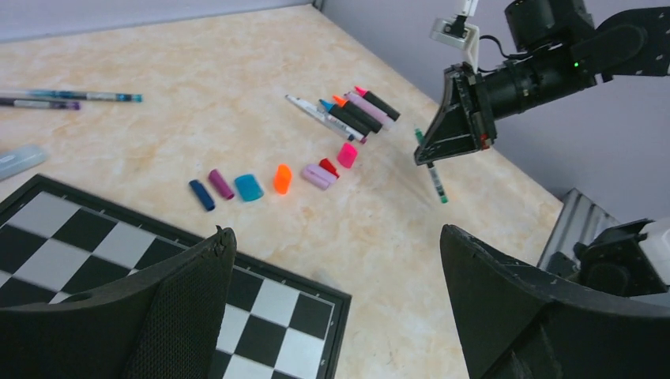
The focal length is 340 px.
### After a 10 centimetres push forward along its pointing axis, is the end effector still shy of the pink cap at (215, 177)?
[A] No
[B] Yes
B

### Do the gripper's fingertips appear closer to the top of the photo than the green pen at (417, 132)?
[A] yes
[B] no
B

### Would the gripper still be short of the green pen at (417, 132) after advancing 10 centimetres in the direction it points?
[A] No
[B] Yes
B

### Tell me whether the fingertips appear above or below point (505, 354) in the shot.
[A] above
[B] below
A

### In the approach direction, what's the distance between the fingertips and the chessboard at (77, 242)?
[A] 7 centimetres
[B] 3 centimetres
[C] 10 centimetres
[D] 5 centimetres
A

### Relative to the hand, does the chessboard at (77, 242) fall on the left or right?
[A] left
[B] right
A

